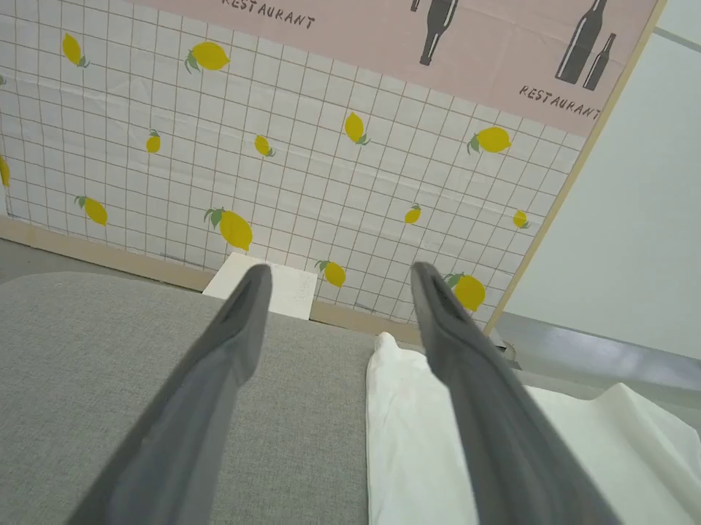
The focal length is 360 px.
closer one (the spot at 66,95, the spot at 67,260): spot at 66,95
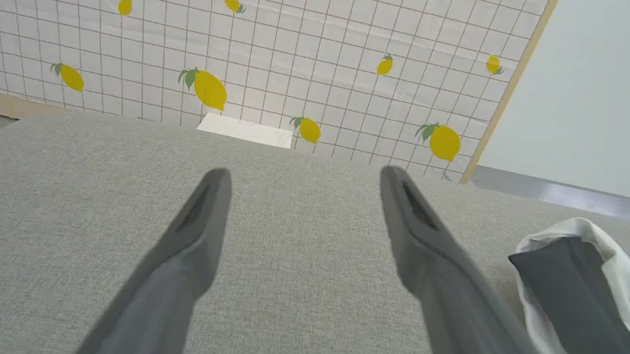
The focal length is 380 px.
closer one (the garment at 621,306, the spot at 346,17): garment at 621,306
